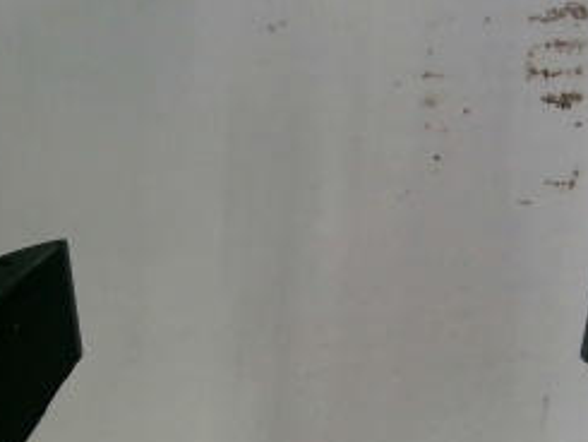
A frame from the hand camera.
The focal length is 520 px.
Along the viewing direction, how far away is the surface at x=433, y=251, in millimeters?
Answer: It's roughly 213 mm from the lens.
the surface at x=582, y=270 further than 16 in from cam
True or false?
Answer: False
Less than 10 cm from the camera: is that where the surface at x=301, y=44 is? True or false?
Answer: False
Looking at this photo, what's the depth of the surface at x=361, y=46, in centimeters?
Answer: I'd say 20.5 cm.
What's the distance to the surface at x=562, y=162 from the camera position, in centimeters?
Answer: About 21.4 cm.
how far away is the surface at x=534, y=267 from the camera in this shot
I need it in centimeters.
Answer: The depth is 21.7 cm.
